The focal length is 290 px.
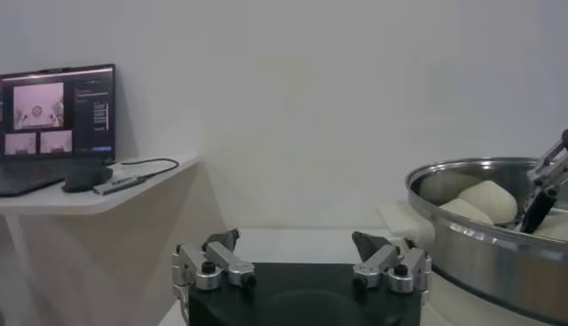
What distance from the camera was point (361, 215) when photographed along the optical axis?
0.72 m

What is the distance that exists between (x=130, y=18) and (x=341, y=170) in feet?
2.12

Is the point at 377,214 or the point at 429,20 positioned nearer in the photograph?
the point at 429,20

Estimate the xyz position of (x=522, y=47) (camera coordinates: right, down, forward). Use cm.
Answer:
(48.8, -24.1, 59.5)

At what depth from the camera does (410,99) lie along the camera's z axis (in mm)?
649

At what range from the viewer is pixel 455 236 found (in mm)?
272

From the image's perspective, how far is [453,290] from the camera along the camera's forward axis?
286 millimetres

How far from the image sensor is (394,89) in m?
0.65

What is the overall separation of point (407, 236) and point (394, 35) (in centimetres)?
49.1

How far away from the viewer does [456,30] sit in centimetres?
60.9

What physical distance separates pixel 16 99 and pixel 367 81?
3.076 ft

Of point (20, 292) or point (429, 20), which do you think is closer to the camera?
point (429, 20)

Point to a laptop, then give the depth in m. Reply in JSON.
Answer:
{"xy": [56, 126], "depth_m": 0.768}

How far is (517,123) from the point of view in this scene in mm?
623

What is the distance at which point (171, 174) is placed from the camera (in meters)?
0.60

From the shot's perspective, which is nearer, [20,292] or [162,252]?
[162,252]

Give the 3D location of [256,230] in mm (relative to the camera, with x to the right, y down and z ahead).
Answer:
(-73, 170, 749)

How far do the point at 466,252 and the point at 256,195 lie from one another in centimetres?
54.4
